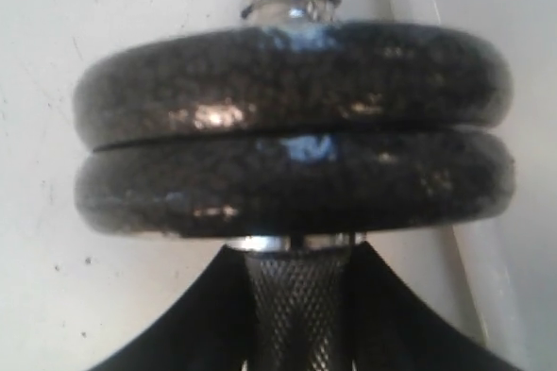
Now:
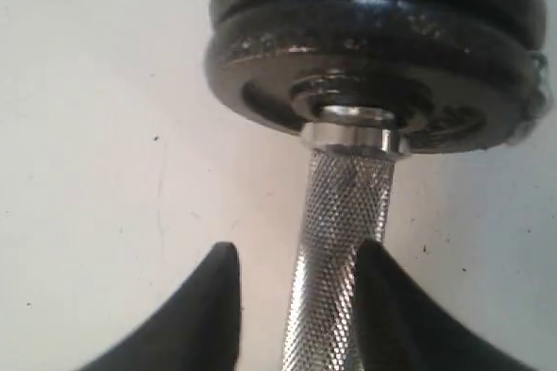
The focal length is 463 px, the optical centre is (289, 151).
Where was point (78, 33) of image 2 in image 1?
out of view
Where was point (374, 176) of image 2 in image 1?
moved
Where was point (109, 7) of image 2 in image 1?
out of view
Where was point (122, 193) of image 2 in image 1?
out of view
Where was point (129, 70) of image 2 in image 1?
out of view
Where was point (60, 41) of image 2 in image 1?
out of view
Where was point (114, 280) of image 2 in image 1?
out of view
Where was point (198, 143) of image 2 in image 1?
out of view
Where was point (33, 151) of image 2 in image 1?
out of view
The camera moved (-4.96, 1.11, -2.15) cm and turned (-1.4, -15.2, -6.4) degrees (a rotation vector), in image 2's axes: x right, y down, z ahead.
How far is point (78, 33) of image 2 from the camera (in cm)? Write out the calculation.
In image 1: out of view, so can't triangulate
Estimated depth ≈ 20.5 cm
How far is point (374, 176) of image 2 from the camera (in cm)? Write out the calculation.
In image 1: it moved, so can't triangulate
Estimated depth ≈ 12.0 cm
